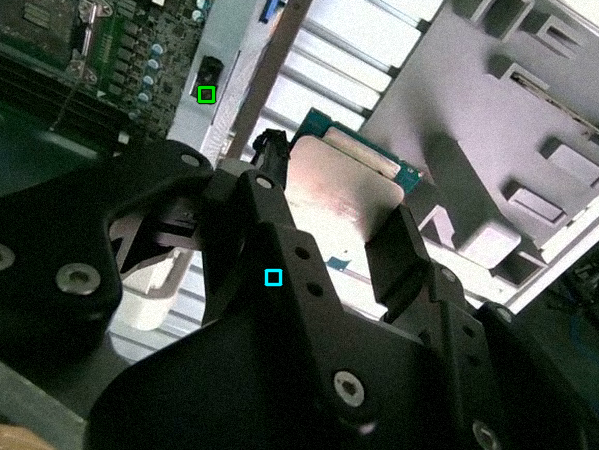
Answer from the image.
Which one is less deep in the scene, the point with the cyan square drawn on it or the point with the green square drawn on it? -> The closer one is the point with the cyan square drawn on it.
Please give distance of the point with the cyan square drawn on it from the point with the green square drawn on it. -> About 4.8 inches.
